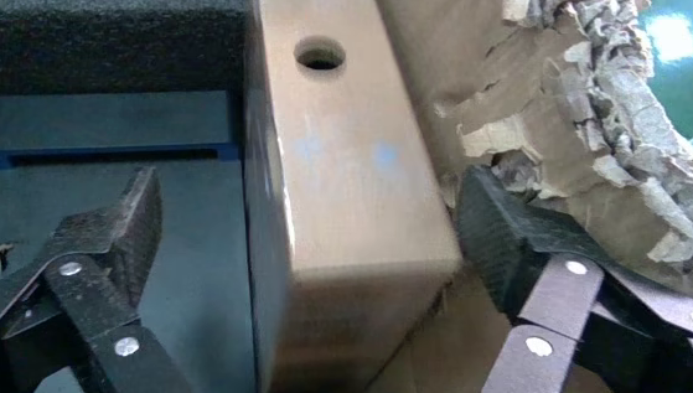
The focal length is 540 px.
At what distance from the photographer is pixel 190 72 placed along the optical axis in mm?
310

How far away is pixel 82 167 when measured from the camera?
317mm

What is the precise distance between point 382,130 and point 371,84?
0.021m

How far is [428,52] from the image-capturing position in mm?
196

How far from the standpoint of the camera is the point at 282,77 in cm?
18.5

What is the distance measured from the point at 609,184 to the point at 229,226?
23.2cm

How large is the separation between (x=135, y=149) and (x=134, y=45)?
6.1 centimetres

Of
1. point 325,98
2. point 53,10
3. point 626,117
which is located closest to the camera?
point 626,117

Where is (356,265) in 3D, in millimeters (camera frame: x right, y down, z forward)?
(2, 19, 153)

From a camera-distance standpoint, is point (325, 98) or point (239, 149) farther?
point (239, 149)

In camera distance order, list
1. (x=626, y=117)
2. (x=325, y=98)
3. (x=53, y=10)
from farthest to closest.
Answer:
(x=53, y=10) → (x=325, y=98) → (x=626, y=117)

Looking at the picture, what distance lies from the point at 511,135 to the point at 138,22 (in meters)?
0.207

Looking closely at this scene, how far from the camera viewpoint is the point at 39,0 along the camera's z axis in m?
0.256

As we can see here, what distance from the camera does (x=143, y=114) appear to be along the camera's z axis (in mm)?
312

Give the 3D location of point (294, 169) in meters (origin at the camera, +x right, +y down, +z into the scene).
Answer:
(-0.016, -0.008, 0.165)

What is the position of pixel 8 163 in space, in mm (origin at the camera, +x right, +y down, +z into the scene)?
(-203, -20, 301)

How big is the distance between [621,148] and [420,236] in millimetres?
56

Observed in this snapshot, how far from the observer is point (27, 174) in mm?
308

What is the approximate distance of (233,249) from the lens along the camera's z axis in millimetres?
318

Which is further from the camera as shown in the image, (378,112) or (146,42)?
(146,42)

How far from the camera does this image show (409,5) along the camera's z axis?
0.207 meters

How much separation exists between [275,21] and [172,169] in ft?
0.514
